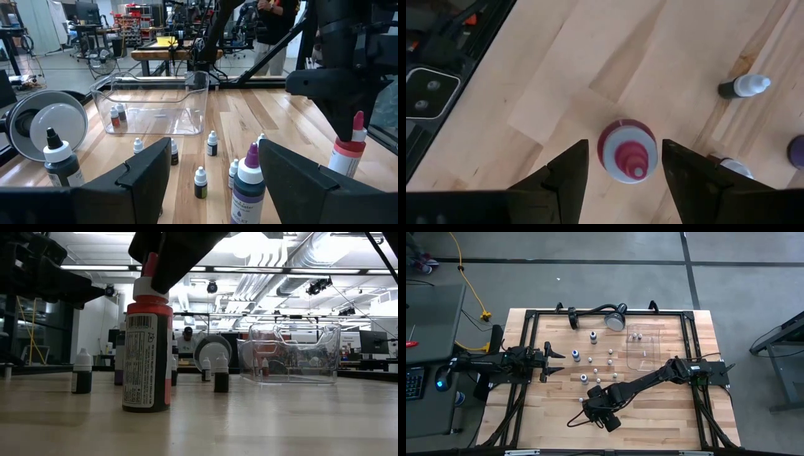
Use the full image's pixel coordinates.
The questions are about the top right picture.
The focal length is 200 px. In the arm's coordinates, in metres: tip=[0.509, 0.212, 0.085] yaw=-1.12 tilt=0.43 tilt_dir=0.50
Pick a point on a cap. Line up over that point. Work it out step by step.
Cap: at (628, 151)
Going straight down, the gripper lands at: (629, 147)
Error right in the image ~ -0.002 m
Error up in the image ~ 0.000 m
Image right, in the arm's axes = (cos(yaw), sin(yaw)) = (cos(-1.12), sin(-1.12)) = (0.436, -0.900)
Image up, in the arm's axes = (-sin(yaw), cos(yaw)) = (0.900, 0.436)
Move = error right * image right + error up * image up = -0.002 * (0.436, -0.900) + 0.000 * (0.900, 0.436) = (-0.001, 0.002) m
Target = tip + move = (0.509, 0.212) + (-0.001, 0.002) = (0.508, 0.214) m
Length of the move = sqrt((-0.001)**2 + 0.002**2) = 0.002 m
Lined up before moving (within 0.02 m)? 0.002 < 0.02, so yes
